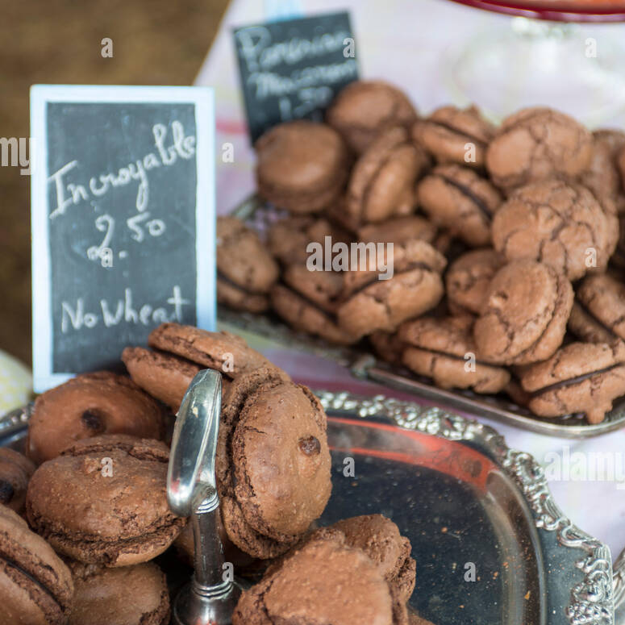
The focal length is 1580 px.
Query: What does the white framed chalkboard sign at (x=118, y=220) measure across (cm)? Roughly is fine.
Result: 7 cm.
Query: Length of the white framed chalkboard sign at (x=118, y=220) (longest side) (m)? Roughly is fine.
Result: 0.11 m.
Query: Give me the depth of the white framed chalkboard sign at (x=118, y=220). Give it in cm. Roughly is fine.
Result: 59 cm.
